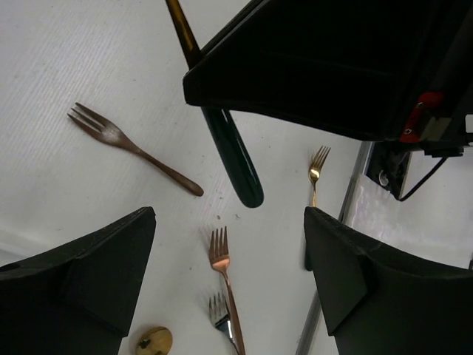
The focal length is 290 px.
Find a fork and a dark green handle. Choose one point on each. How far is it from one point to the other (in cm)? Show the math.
Fork: pixel (99, 127), depth: about 29.5 cm
Dark green handle: pixel (225, 134), depth: about 14.3 cm
Offset in the image plane: about 14.0 cm
Depth offset = 29.5 - 14.3 = 15.2 cm
Total distance = sqrt(offset in the image plane^2 + depth offset^2) = sqrt(14.0^2 + 15.2^2) = 20.7 cm
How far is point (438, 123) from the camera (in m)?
0.094
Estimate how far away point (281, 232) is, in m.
0.419
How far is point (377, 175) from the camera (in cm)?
52.4
